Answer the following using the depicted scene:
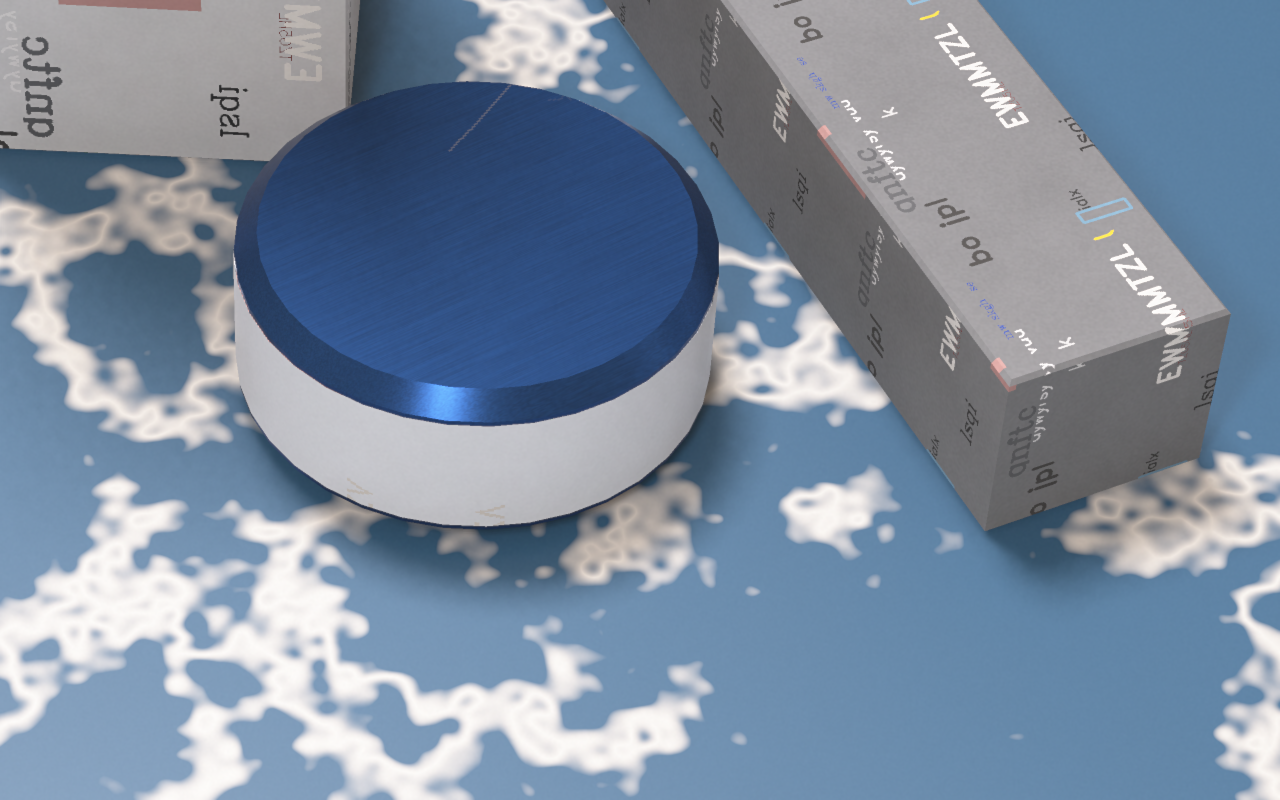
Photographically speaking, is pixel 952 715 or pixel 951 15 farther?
pixel 951 15

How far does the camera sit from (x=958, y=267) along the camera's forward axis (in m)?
0.722

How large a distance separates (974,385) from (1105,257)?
3.4 cm

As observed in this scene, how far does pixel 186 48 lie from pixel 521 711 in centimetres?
14.9

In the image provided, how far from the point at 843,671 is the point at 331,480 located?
9.5 cm

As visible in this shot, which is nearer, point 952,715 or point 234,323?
point 952,715

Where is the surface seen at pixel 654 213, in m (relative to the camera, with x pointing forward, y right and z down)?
(0.732, 0.003, -0.033)

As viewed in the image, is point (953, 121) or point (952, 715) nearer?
point (952, 715)

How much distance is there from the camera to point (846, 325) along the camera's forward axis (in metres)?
0.760

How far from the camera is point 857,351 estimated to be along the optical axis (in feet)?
2.489

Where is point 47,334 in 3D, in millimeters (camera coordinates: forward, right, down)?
(753, -107, -12)

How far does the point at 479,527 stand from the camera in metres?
0.720

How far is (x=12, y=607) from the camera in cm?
70.8

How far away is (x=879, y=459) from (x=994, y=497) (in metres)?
0.027

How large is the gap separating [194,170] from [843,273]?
126 millimetres

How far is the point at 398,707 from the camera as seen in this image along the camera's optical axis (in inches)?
27.45

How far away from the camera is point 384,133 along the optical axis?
74.3cm

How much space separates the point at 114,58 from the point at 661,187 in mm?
108

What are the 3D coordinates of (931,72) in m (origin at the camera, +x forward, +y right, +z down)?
(0.757, 0.053, -0.059)

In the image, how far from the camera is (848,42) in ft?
2.499

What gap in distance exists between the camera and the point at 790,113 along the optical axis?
0.755 meters
